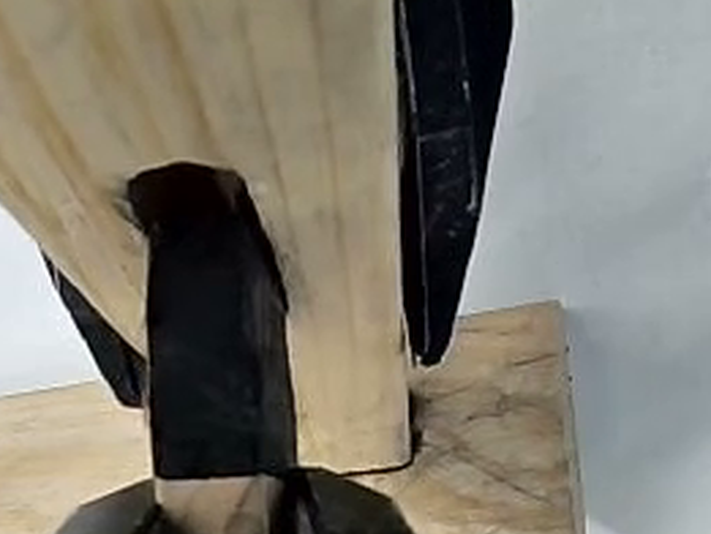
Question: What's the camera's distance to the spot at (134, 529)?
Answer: Approximately 7.6cm.

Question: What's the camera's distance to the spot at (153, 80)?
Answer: Approximately 7.2cm.

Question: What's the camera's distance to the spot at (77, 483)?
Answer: Approximately 20.1cm.

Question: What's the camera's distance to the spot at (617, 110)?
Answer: Approximately 19.4cm.

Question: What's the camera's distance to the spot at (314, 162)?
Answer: Approximately 8.2cm.

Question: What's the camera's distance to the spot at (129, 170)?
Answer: Approximately 8.0cm.

